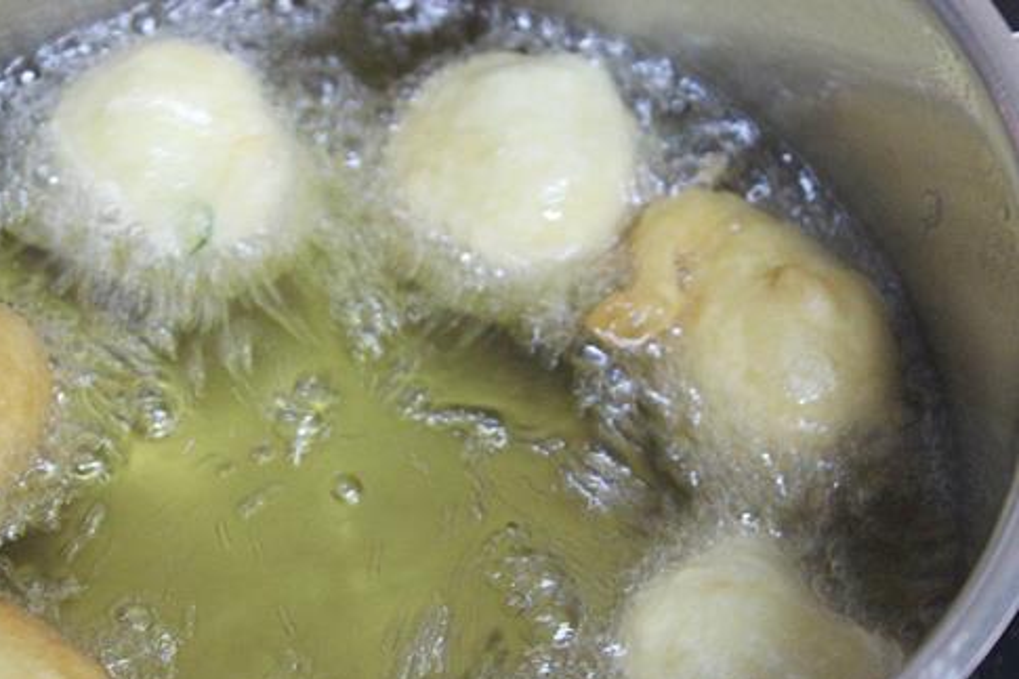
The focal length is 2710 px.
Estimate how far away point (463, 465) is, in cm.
39.0
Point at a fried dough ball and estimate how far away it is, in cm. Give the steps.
Pixel: (757, 322)
Edges: (633, 230), (891, 421)
Size in pixels = √((891 − 633)² + (421 − 230)²) = 321 px
Actual size ≈ 4.6 cm
Depth = focal length × actual size ÷ size in pixels = 2710 × 4.6 ÷ 321 = 38.8 cm
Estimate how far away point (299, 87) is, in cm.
42.9
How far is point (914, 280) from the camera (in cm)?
40.9
